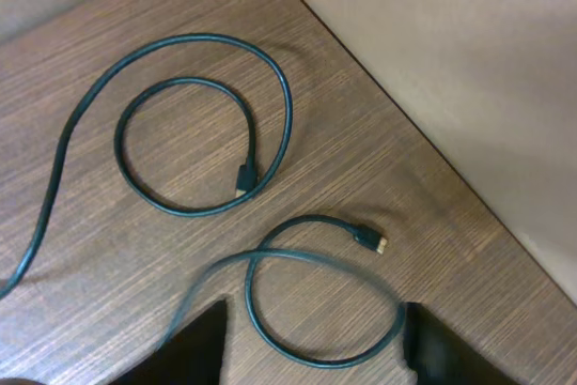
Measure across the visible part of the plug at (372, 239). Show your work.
True size ≈ 2.6 cm
Edges: (357, 232), (385, 246)
Size in pixels = sqrt((385 - 357)^2 + (246 - 232)^2) = 31 px
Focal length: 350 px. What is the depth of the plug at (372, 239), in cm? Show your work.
Distance = focal length * true size / size in pixels = 350 * 2.6 / 31 = 29.4 cm
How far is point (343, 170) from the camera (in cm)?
29.5
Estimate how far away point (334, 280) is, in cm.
27.3
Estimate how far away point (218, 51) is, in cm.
30.7
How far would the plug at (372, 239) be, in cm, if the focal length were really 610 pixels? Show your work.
Distance = focal length * true size / size in pixels = 610 * 2.6 / 31 = 51.2 cm
